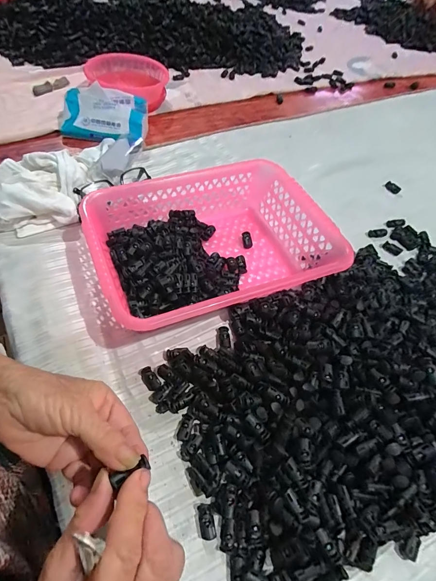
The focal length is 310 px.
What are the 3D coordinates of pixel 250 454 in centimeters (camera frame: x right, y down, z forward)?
(2.4, 16.1, 31.3)

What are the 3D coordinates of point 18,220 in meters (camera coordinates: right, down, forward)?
(-0.292, -0.101, 0.396)

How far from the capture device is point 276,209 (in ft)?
1.63

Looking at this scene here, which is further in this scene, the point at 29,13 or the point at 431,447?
the point at 29,13

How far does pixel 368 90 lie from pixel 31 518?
1.14 metres

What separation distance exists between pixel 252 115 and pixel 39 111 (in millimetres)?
467

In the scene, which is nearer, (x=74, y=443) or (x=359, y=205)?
(x=74, y=443)

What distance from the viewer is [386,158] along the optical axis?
0.71m

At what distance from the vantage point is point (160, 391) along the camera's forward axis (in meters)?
0.33

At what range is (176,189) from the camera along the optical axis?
437mm

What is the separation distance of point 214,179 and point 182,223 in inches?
3.31

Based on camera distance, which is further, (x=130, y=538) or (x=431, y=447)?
(x=431, y=447)

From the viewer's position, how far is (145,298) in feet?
1.21

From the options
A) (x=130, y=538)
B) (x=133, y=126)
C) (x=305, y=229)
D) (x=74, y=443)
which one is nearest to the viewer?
(x=130, y=538)

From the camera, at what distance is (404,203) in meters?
0.63

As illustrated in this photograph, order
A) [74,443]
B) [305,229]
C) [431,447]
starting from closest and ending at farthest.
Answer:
[74,443]
[431,447]
[305,229]

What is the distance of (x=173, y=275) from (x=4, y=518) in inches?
11.84

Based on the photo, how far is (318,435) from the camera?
1.061ft

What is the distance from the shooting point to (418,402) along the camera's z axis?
1.149 feet

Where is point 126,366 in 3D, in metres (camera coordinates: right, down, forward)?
(-0.113, 0.089, 0.344)

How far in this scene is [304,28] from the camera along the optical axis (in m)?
1.16

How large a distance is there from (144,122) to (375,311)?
48.6cm

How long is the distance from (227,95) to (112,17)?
395 millimetres
